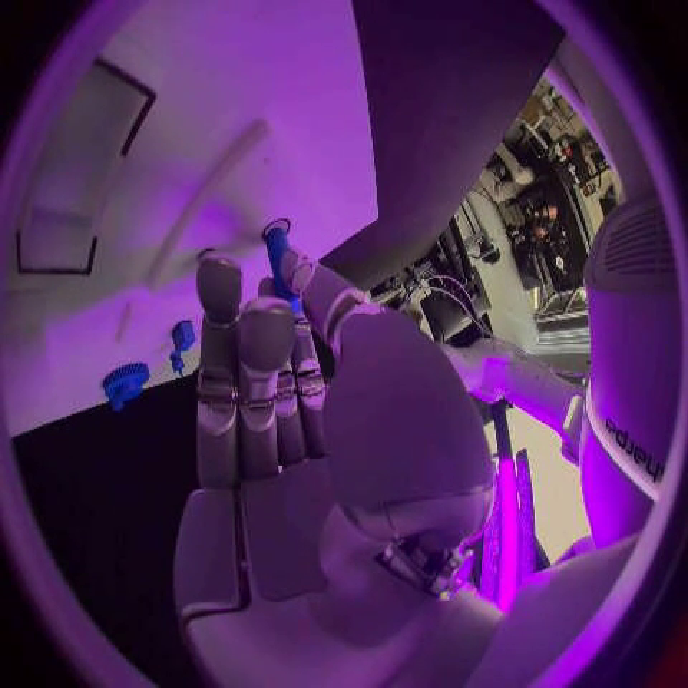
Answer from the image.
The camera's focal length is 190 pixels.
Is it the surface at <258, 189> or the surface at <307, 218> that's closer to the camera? Between the surface at <258, 189> and the surface at <307, 218>, the one more in the foreground is the surface at <258, 189>.
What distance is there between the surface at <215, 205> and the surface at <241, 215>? The surface at <215, 205> and the surface at <241, 215> are 19 millimetres apart.
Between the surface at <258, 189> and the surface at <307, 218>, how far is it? The 3D distance between the surface at <307, 218> and the surface at <258, 189> comes to 57 millimetres.
